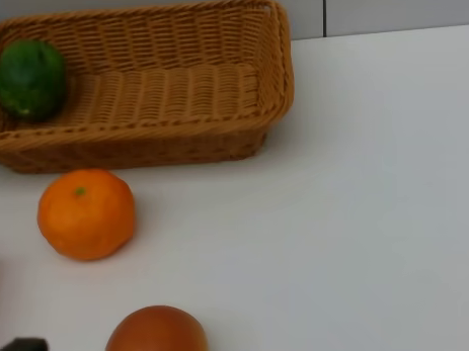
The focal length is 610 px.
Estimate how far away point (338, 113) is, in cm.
55.4
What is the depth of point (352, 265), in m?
0.440
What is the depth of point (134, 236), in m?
0.479
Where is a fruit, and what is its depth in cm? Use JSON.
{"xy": [85, 213], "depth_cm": 43.7}
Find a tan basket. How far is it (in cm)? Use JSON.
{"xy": [175, 84], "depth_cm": 58.3}
